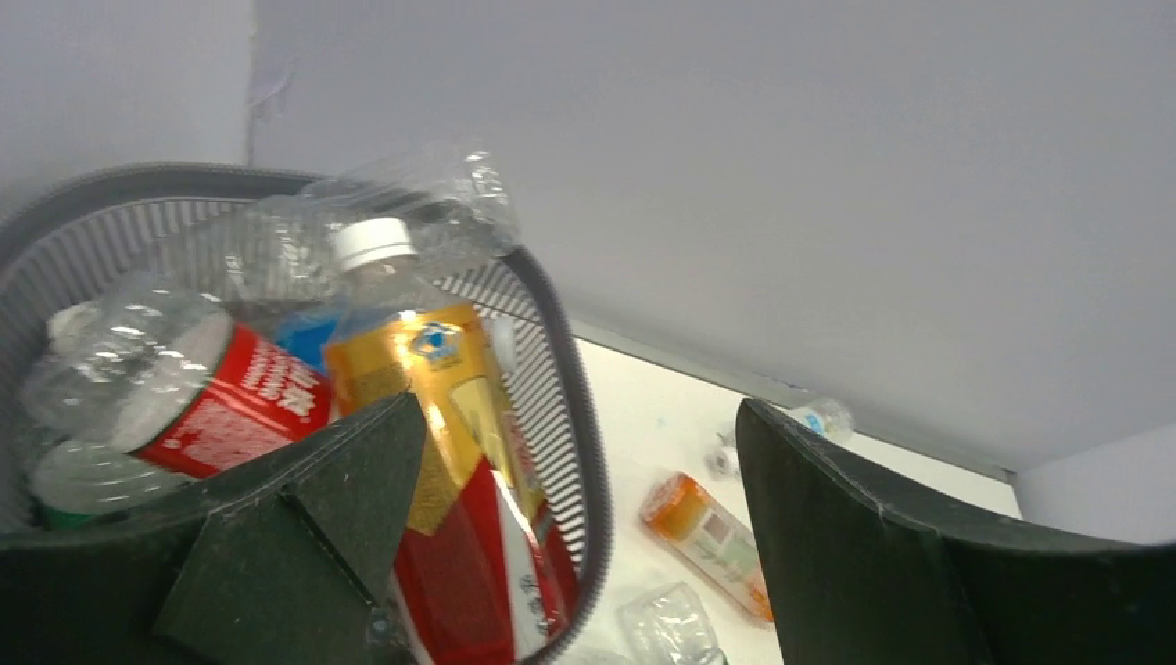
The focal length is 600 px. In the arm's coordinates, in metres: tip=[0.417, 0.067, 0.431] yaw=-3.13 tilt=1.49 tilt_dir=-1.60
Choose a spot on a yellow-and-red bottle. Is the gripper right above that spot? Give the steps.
Yellow-and-red bottle: at (451, 459)
Spot straight below the gripper: (467, 517)
Offset right in the image ~ -0.011 m
Offset up in the image ~ 0.019 m
Image right, in the arm's axes = (cos(yaw), sin(yaw)) = (cos(-3.13), sin(-3.13)) = (-1.000, -0.012)
Image up, in the arm's axes = (-sin(yaw), cos(yaw)) = (0.012, -1.000)
Move = offset right * image right + offset up * image up = -0.011 * (-1.000, -0.012) + 0.019 * (0.012, -1.000) = (0.011, -0.019) m
Target = tip + move = (0.417, 0.067) + (0.011, -0.019) = (0.428, 0.048) m
Length of the move = sqrt(0.011**2 + (-0.019)**2) = 0.022 m
Lined up (within 0.02 m)? 0.022 >= 0.02, so no
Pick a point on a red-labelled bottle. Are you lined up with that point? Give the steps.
Red-labelled bottle: at (208, 403)
Spot straight below the gripper: (467, 517)
Offset right in the image ~ -0.099 m
Offset up in the image ~ 0.033 m
Image right, in the arm's axes = (cos(yaw), sin(yaw)) = (cos(-3.13), sin(-3.13)) = (-1.000, -0.012)
Image up, in the arm's axes = (-sin(yaw), cos(yaw)) = (0.012, -1.000)
Move = offset right * image right + offset up * image up = -0.099 * (-1.000, -0.012) + 0.033 * (0.012, -1.000) = (0.099, -0.032) m
Target = tip + move = (0.417, 0.067) + (0.099, -0.032) = (0.516, 0.035) m
Length of the move = sqrt(0.099**2 + (-0.032)**2) = 0.104 m
Lined up (within 0.02 m)? 0.104 >= 0.02, so no
